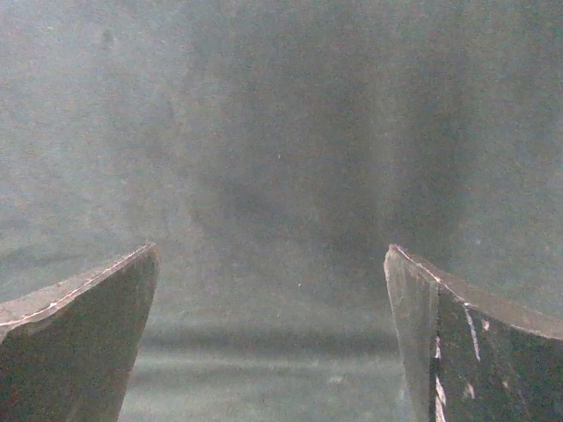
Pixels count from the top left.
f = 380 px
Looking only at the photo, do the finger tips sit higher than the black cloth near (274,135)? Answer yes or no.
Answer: no
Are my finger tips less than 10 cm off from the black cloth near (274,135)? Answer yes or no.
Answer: yes
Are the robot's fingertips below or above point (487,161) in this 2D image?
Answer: below
